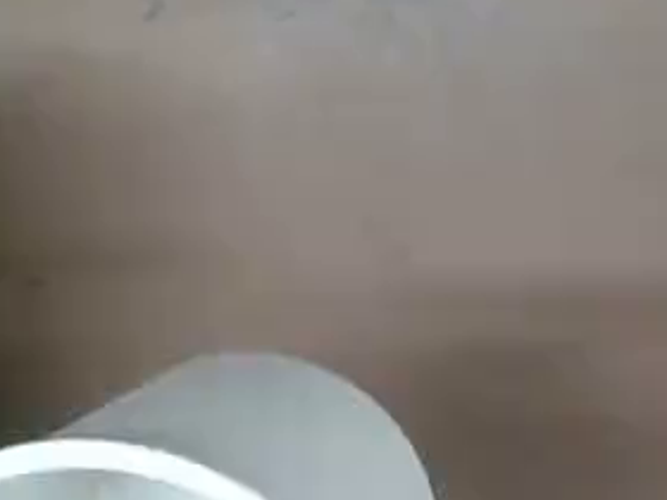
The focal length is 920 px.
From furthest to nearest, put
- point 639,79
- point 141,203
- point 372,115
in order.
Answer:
point 141,203, point 372,115, point 639,79

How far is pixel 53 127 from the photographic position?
0.433 m

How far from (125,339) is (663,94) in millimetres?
262

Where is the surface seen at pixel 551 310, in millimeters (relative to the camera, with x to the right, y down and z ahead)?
(95, 26, 397)

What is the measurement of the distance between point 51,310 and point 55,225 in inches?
1.57

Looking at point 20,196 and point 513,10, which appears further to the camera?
point 20,196

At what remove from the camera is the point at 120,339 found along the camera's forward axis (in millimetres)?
439

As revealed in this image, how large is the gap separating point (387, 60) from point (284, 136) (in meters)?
0.054

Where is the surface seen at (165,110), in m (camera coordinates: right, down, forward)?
(-0.071, -0.059, 0.422)

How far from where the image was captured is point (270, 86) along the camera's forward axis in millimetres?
411

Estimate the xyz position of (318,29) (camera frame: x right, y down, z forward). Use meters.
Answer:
(-0.005, -0.091, 0.404)

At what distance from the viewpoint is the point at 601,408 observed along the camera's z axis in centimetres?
39.7

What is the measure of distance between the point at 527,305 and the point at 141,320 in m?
0.176

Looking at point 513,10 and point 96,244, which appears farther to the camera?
point 96,244

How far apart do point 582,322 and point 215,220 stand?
16.8 centimetres

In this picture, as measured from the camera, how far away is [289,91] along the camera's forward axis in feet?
1.343

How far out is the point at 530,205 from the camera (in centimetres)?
39.4

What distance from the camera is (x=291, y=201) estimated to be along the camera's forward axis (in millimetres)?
415

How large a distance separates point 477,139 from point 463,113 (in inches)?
0.48

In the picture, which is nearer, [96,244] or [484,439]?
[484,439]

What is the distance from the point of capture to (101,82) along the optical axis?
1.398 feet

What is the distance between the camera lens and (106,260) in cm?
43.6

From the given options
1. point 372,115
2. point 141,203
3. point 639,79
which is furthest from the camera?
point 141,203
